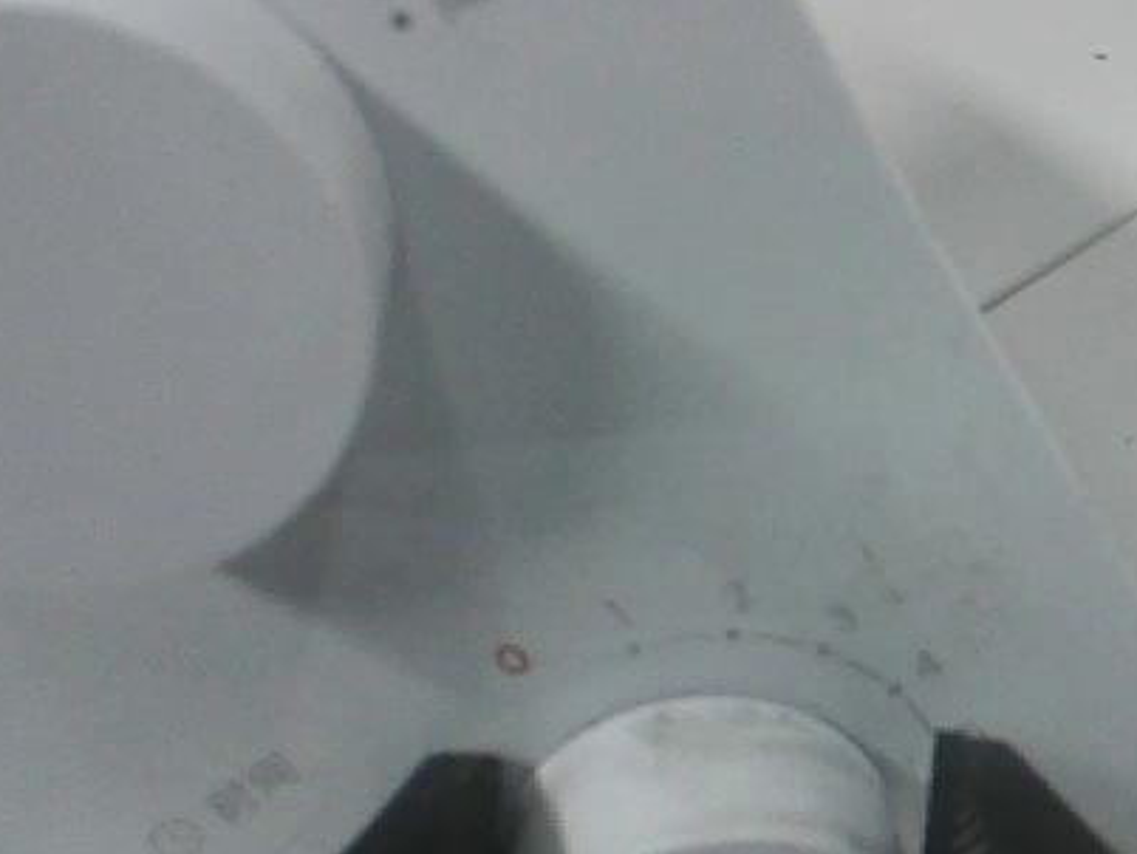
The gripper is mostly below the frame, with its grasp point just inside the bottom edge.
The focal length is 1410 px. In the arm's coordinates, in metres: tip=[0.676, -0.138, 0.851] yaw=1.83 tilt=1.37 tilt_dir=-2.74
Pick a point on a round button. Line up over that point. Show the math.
Round button: at (97, 193)
Where the gripper would land: (707, 850)
Gap right in the picture ≈ 0.004 m
Gap up in the picture ≈ -0.004 m
Picture right, in the arm's axes = (cos(yaw), sin(yaw)) = (cos(1.83), sin(1.83)) = (-0.256, 0.967)
Picture up, in the arm's axes = (-sin(yaw), cos(yaw)) = (-0.967, -0.256)
Move = gap right * picture right + gap up * picture up = 0.004 * (-0.256, 0.967) + (-0.004) * (-0.967, -0.256) = (0.003, 0.005) m
Goal = tip + move = (0.676, -0.138) + (0.003, 0.005) = (0.679, -0.133) m
Length of the move = sqrt(0.003^2 + 0.005^2) = 0.006 m
Lined up to begin with (within 0.02 m)? 0.006 < 0.02, so yes
